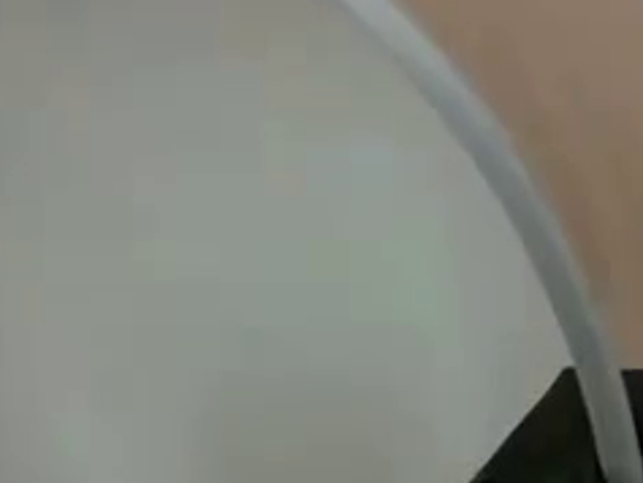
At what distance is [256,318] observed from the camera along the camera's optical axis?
0.136 meters

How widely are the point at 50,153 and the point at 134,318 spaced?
2.7 centimetres

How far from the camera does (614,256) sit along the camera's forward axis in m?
0.227

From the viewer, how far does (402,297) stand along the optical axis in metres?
0.124

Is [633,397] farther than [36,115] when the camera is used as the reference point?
No

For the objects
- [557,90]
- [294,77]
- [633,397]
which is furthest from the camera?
[557,90]

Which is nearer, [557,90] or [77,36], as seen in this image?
[77,36]

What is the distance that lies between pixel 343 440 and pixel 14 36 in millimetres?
72

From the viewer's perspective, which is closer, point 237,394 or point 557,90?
point 237,394

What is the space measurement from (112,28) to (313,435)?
0.064 m

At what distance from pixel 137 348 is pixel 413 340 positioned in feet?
0.145

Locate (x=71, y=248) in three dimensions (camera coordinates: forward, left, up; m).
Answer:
(0.142, 0.035, -0.001)

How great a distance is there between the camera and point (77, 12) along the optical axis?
127mm

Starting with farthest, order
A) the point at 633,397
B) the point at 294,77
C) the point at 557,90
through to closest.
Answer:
the point at 557,90
the point at 294,77
the point at 633,397

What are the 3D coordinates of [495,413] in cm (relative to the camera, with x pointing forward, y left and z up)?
(12.1, -2.4, -2.4)

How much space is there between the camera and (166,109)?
0.425 ft

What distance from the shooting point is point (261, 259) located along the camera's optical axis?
132 millimetres

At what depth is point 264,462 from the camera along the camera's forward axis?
0.459 feet

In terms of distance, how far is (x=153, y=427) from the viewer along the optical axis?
0.146 meters

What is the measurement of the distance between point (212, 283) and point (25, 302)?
30 millimetres

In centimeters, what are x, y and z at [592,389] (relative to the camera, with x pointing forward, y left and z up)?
(8.5, -2.7, -1.5)

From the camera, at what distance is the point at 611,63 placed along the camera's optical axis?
9.12 inches
